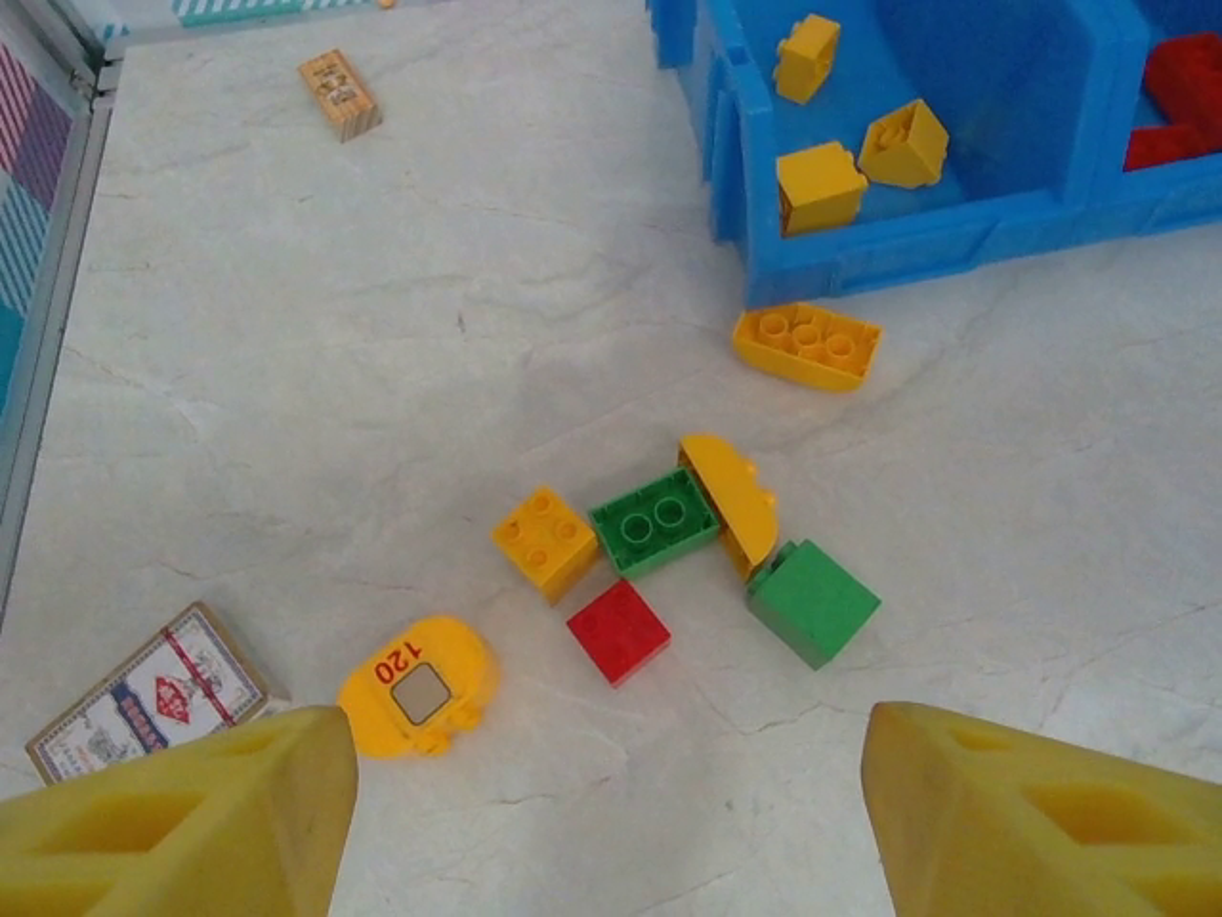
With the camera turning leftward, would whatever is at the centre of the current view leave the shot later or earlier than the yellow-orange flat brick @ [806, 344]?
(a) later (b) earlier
a
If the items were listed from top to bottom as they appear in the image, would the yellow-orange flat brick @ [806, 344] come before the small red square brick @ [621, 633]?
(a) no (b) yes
b
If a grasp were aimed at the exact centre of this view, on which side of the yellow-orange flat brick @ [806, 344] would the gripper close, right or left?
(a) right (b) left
b
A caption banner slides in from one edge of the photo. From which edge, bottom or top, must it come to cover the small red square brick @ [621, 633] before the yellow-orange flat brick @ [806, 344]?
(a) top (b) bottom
b
